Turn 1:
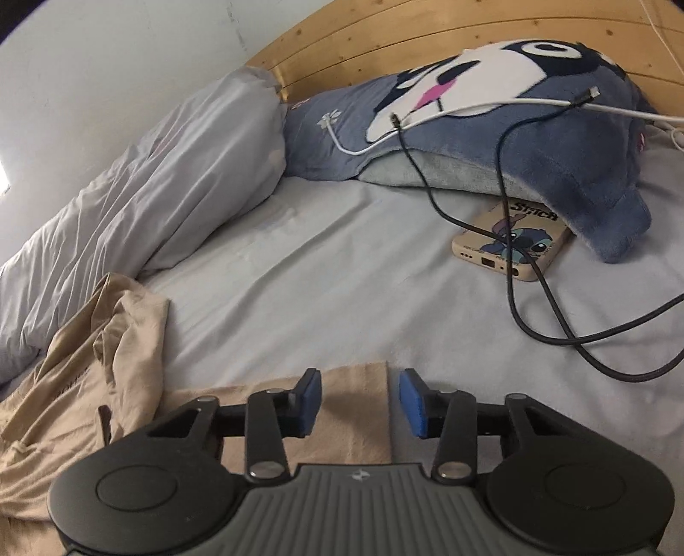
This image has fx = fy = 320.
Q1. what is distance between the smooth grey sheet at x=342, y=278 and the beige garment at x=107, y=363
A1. 0.253 m.

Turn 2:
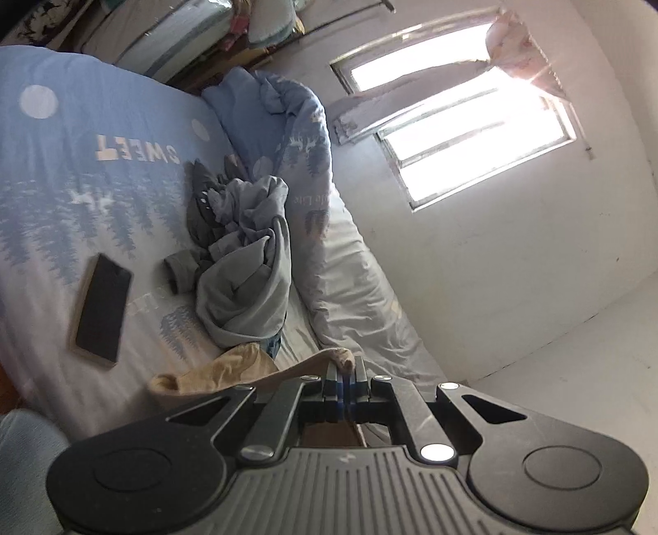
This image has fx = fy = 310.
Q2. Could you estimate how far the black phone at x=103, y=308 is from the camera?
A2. 0.332 m.

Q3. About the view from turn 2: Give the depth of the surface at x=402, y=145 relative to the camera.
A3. 1.514 m.

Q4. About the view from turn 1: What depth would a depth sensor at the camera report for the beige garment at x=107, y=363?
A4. 0.241 m.

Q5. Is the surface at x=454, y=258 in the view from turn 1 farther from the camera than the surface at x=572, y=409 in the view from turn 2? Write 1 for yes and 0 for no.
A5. 0

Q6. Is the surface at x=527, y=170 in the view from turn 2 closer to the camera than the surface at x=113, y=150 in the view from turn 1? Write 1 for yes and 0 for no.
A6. 0

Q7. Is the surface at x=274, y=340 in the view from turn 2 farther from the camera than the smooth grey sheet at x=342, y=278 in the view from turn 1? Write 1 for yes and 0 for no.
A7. 1

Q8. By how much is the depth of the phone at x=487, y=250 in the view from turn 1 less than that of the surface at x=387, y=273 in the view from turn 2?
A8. 1.429 m.

